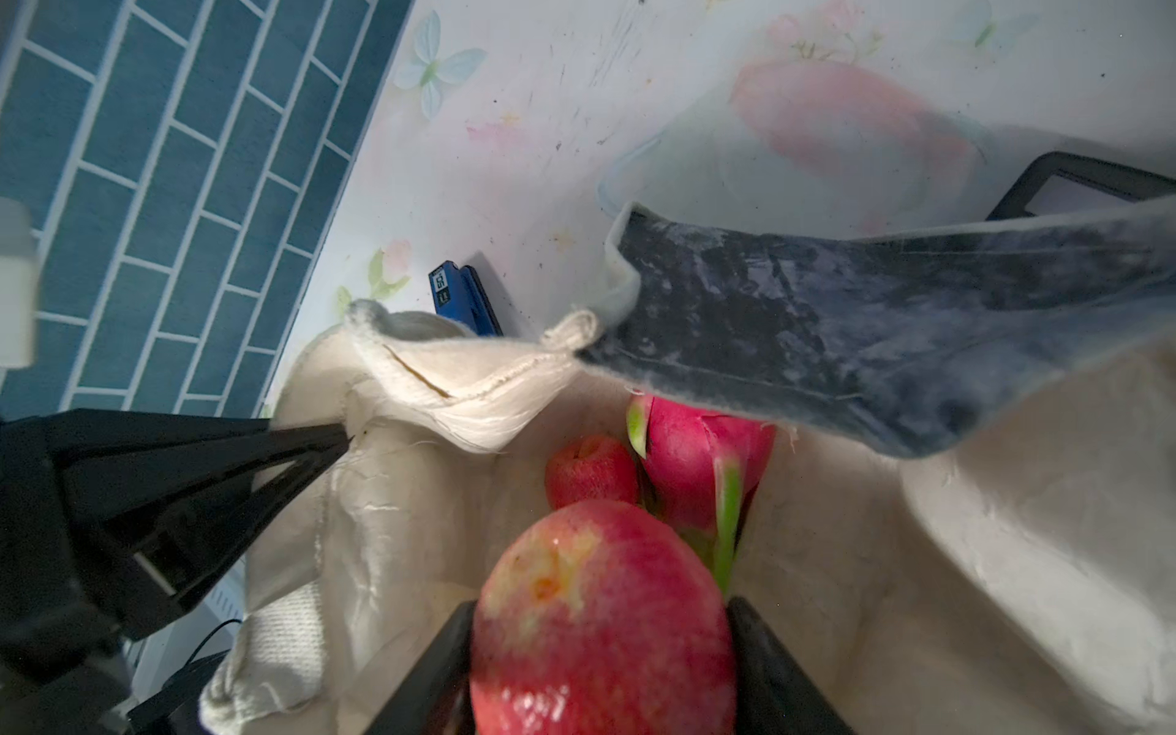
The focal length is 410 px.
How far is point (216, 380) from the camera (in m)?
0.493
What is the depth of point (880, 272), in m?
0.175
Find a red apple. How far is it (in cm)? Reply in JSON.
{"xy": [591, 650], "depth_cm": 7.0}
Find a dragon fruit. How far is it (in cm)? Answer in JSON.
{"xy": [691, 458], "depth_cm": 22.4}
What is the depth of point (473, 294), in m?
0.384
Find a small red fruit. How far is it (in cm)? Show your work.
Pixel: (591, 470)
Edge pixels: (545, 474), (636, 468)
Span in the image = sqrt((636 - 545)^2 + (474 - 468)^2) = 91 px
Real span: about 5.8 cm
Distance from the camera = focal length * real span / span in the image = 410 * 5.8 / 91 = 26.1 cm
